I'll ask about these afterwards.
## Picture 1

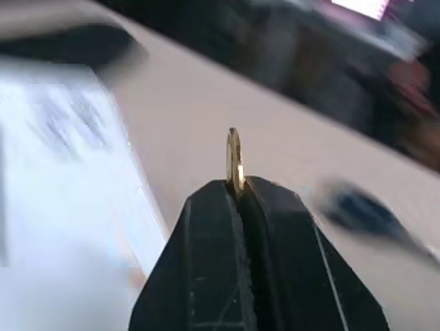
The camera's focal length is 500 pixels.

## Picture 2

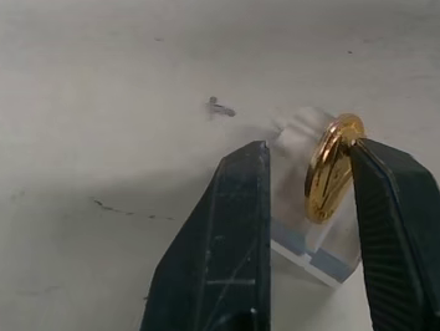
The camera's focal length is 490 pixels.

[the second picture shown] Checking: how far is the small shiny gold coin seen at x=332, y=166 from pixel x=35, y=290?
~70 millimeters.
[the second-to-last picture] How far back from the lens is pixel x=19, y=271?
~152 millimeters.
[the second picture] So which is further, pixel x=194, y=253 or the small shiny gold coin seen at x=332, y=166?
The small shiny gold coin seen at x=332, y=166.
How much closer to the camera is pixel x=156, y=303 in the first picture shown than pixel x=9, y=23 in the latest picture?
84 millimeters.
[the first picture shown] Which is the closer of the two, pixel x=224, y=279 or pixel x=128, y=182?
Pixel x=224, y=279.
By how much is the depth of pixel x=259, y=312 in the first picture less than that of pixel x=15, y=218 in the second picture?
53 millimeters.
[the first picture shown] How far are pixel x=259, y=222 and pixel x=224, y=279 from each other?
~16 millimeters.
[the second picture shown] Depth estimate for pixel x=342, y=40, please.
~146 millimeters.
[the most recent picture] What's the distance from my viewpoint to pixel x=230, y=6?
~152 millimeters.
